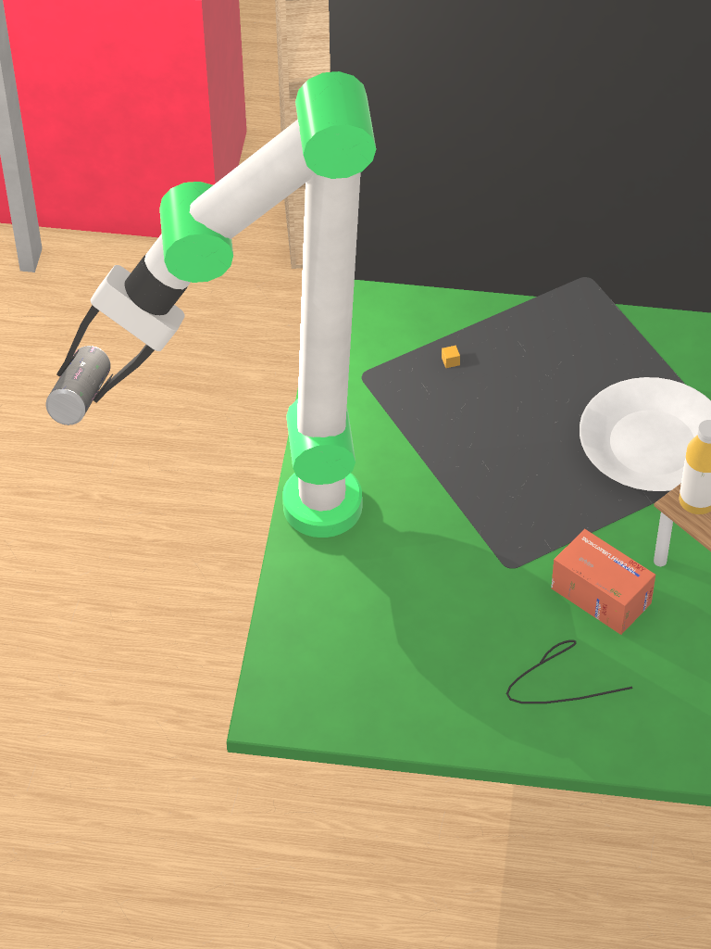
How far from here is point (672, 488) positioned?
3345mm

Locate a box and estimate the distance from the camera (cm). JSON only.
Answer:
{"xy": [603, 581], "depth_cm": 318.9}

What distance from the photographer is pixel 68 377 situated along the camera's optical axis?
306.1 centimetres

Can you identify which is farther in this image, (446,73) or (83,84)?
(83,84)

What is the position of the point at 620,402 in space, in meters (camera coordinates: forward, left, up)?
(3.466, -0.393, 0.106)

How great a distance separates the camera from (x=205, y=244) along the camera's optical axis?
9.542 ft

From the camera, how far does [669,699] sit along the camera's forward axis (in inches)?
124.01

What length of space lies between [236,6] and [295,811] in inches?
65.10

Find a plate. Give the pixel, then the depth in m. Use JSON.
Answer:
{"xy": [642, 431], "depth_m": 3.441}

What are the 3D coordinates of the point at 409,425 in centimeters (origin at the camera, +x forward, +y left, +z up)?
(345.6, -8.0, 7.2)

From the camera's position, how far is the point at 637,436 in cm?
343.4

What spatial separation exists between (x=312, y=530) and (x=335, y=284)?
1.564 feet

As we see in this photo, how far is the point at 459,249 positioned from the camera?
12.664ft

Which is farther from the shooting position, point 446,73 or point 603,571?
point 446,73

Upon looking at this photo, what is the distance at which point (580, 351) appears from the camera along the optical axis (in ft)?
11.636

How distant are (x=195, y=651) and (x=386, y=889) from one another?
570mm

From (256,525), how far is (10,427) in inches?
20.64

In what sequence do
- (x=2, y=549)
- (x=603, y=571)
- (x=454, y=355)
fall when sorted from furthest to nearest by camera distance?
(x=2, y=549), (x=454, y=355), (x=603, y=571)

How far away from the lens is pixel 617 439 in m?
3.431
